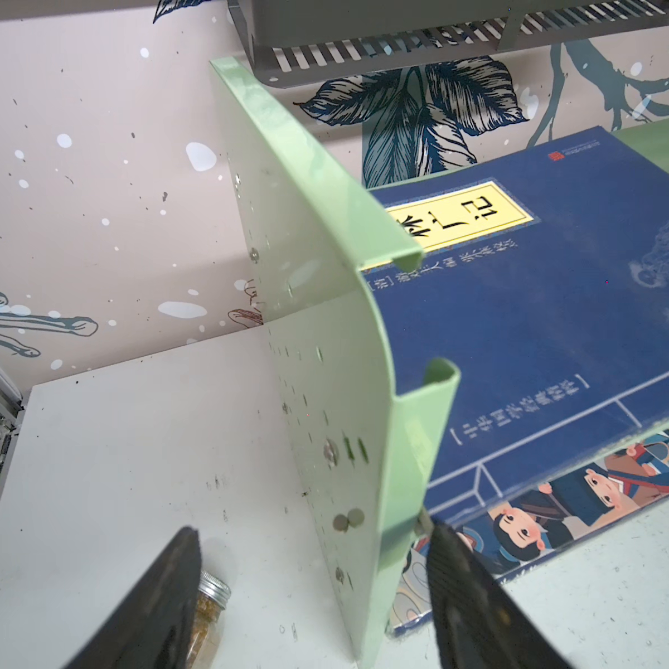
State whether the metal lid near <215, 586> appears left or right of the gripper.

Left.

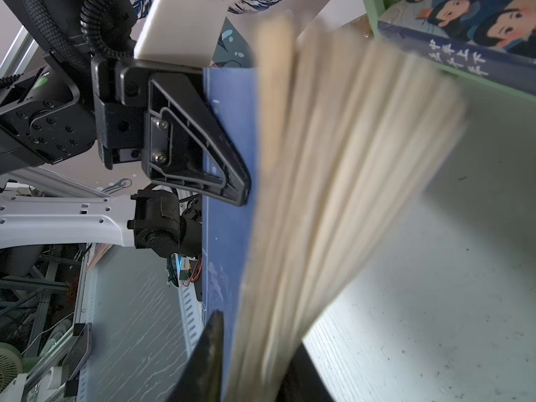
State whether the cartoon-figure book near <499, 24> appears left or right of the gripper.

Right.

